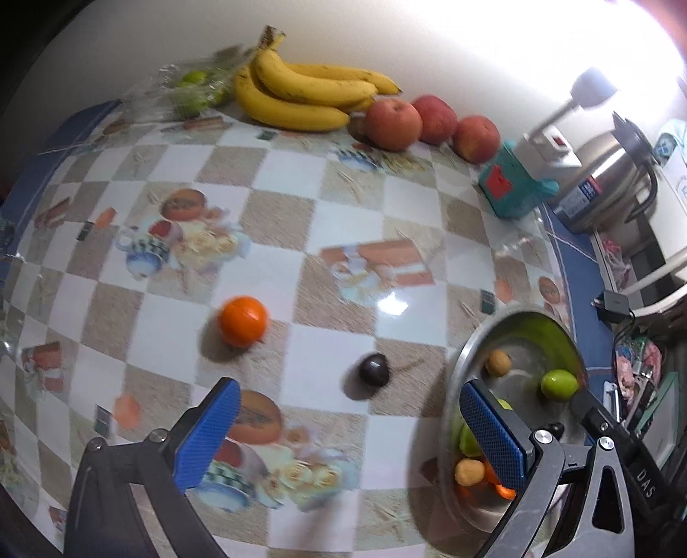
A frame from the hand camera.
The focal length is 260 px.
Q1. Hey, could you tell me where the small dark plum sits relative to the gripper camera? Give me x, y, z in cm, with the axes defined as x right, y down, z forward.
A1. 1.8, 4.7, 18.0

